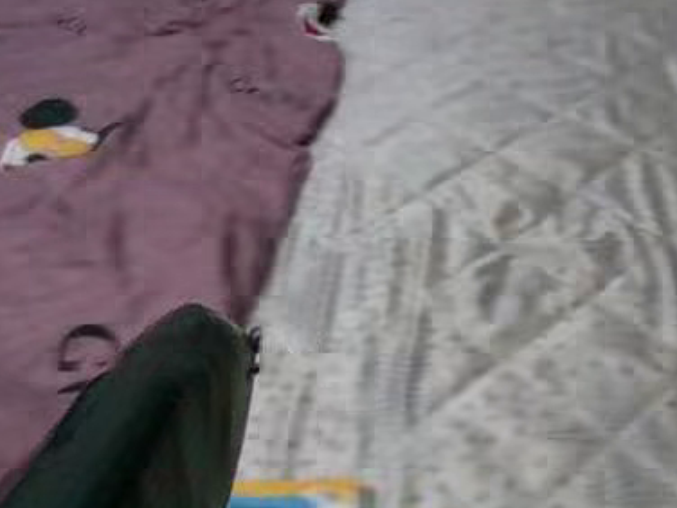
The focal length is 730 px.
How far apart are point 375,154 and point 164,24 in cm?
35.5

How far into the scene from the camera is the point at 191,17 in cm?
91.8

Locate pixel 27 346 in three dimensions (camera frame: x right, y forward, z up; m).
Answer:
(-0.193, 0.490, -0.060)

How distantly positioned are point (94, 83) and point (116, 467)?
826 mm

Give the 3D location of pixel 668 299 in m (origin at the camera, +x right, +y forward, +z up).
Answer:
(0.243, 0.519, -0.033)

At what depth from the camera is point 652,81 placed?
29.27 inches

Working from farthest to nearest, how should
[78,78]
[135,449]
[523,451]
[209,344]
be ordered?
[78,78]
[523,451]
[209,344]
[135,449]

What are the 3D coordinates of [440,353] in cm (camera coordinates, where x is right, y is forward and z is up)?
(7.2, 51.3, -7.1)

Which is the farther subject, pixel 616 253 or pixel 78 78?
pixel 78 78

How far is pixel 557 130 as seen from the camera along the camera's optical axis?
697mm

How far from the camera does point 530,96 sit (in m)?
0.749

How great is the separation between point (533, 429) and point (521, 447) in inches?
0.64

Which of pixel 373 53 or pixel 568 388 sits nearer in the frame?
pixel 568 388

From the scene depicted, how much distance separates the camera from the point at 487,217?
0.617 metres

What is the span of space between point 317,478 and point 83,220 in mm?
321

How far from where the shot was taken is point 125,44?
2.919 feet

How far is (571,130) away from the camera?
0.694 meters

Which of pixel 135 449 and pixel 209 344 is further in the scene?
pixel 209 344

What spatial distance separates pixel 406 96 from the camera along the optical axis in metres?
0.776

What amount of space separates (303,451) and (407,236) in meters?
0.215

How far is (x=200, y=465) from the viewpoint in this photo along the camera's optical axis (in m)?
0.082

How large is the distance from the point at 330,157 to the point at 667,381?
1.223 feet

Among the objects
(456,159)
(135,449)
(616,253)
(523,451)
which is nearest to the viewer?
(135,449)
